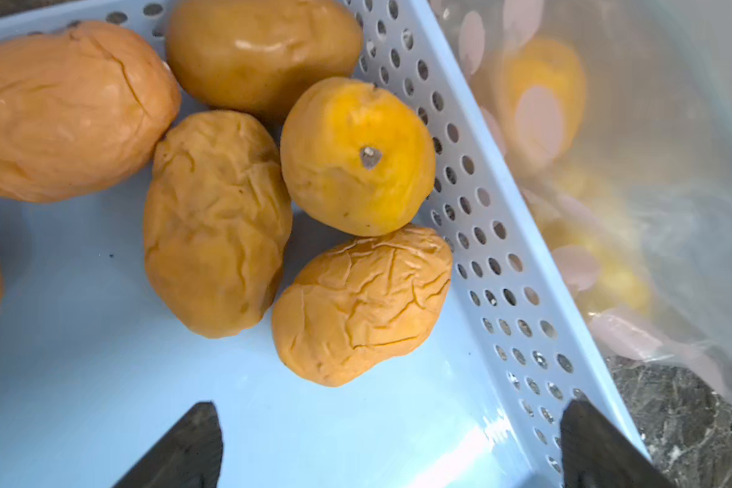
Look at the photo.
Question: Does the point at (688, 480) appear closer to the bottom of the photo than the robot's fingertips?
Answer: Yes.

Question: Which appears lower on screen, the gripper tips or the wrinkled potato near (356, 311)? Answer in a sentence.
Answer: The gripper tips are lower in the photo.

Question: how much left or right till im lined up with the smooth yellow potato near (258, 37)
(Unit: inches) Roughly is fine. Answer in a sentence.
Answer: Relative to the jaws, the side-to-side position of the smooth yellow potato near (258, 37) is 2 inches to the left.

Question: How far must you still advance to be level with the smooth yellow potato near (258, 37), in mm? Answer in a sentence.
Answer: The axial distance from the jaws to the smooth yellow potato near (258, 37) is 120 millimeters.

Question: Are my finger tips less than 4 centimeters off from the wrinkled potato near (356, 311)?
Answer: No

